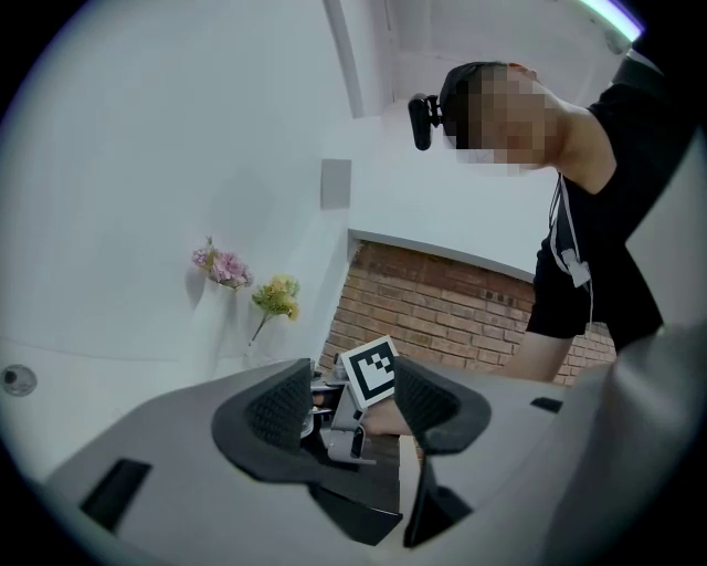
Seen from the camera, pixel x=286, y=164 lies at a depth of forty-eight centimetres.
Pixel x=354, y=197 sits seventy-five centimetres from the camera.
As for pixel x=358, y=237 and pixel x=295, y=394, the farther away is pixel x=358, y=237.
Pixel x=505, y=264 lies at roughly fifty-eight centimetres from the camera.
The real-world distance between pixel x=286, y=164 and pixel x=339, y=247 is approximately thirty-nine centimetres.
